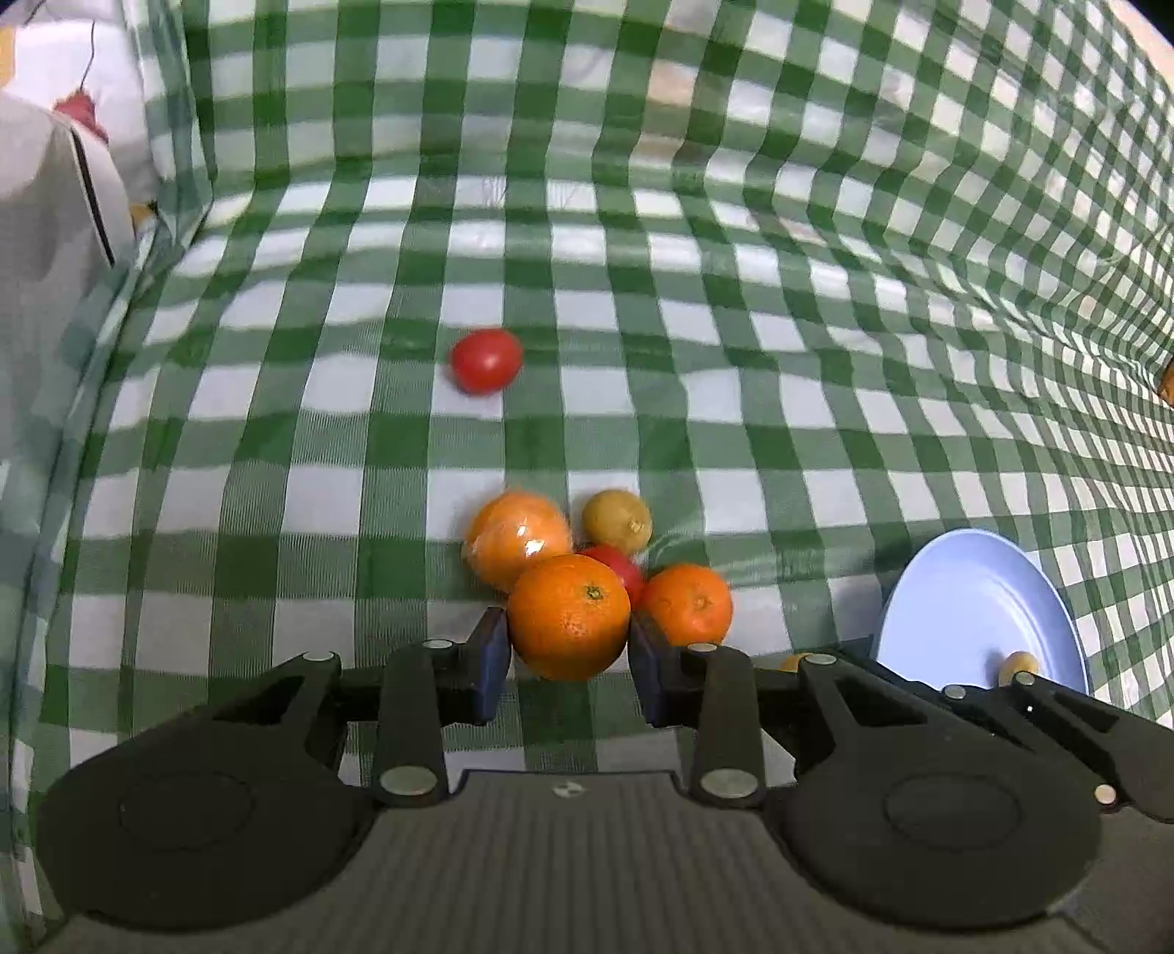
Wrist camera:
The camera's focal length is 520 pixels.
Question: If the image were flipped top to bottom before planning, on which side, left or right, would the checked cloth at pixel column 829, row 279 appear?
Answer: right

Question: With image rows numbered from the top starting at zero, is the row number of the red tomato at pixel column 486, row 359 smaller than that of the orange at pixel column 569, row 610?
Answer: yes

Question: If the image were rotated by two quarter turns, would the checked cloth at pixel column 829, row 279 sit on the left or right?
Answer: left

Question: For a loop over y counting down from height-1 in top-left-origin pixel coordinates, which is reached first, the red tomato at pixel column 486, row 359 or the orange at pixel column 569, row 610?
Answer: the orange

